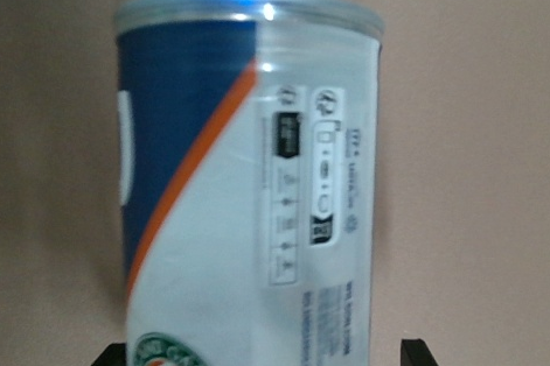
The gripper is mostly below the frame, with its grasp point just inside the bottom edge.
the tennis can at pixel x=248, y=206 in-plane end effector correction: 0.001 meters to the left, then 0.062 meters up
